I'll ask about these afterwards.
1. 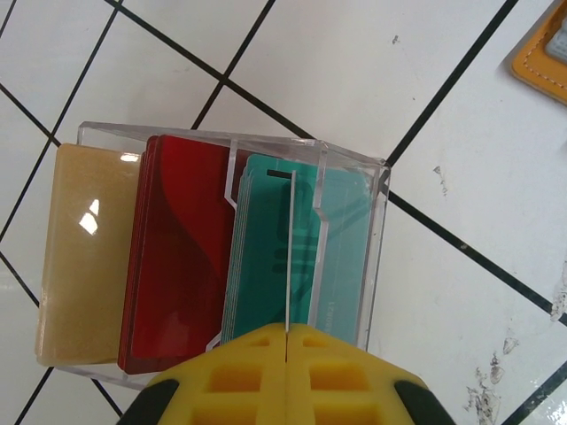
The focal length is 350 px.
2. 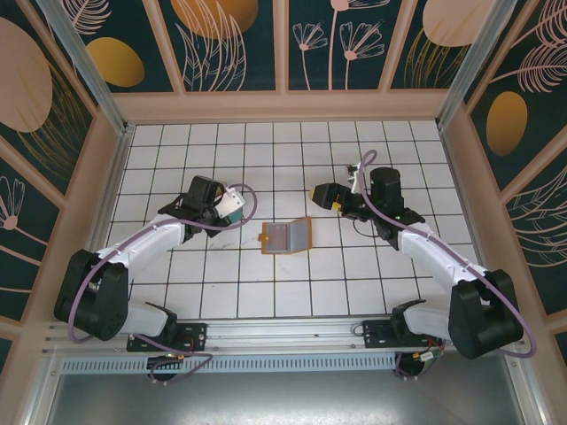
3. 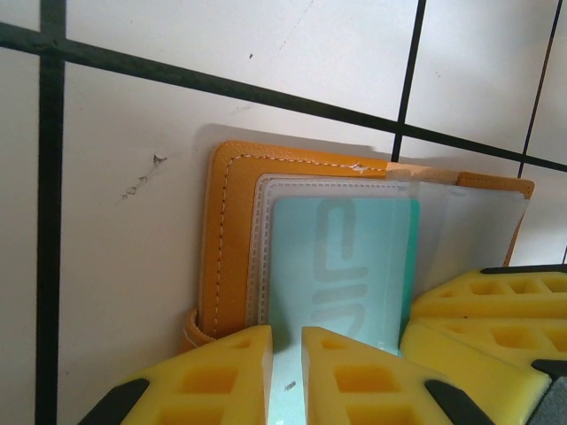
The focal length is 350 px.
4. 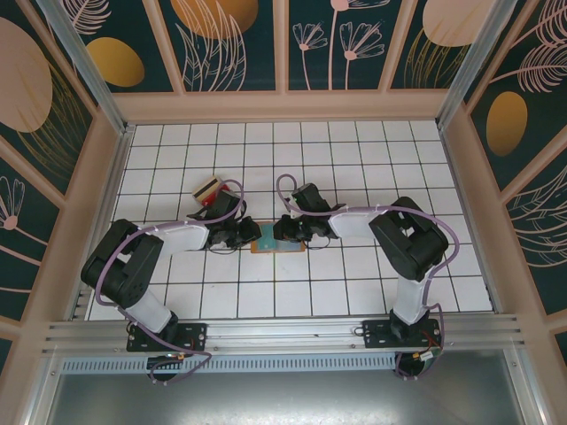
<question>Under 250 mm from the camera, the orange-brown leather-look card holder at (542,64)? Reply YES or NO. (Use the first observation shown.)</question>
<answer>YES</answer>
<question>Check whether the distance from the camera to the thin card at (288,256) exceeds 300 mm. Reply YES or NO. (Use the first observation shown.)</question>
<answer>NO</answer>
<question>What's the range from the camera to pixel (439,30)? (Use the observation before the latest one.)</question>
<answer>From where the picture was taken, pixel (439,30) is about 120 mm away.</answer>
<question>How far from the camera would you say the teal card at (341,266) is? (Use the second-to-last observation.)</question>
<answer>From where the picture was taken, the teal card at (341,266) is about 103 mm away.</answer>
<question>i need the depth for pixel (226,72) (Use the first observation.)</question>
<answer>The depth of pixel (226,72) is 190 mm.</answer>
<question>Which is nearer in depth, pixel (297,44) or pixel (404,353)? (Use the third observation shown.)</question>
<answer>Between pixel (297,44) and pixel (404,353), the one closer to the camera is pixel (297,44).</answer>
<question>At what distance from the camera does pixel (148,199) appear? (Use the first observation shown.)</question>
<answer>Pixel (148,199) sits 131 mm from the camera.</answer>
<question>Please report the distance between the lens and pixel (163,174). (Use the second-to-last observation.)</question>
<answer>Pixel (163,174) is at a depth of 78 mm.</answer>
